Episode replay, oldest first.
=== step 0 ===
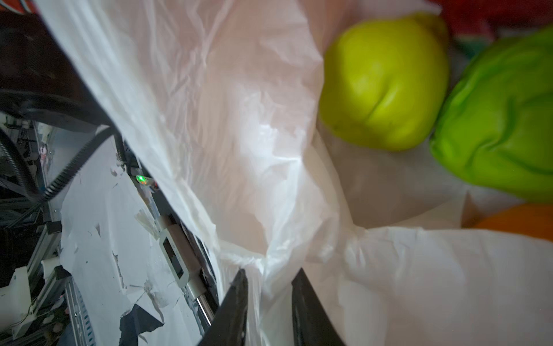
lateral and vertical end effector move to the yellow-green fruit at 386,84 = 58 millimetres to the right and 79 millimetres up
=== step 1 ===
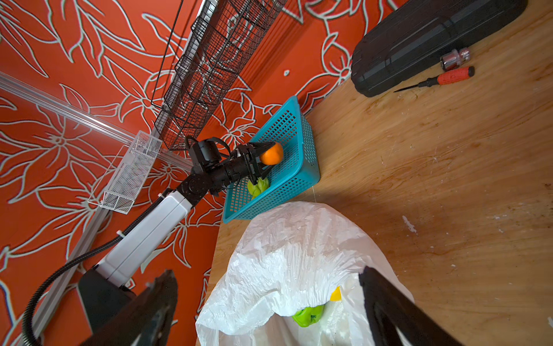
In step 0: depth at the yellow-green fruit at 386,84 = 93 millimetres
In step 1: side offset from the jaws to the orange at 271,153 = 10 millimetres to the right
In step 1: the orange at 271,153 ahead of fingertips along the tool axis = 432 millimetres
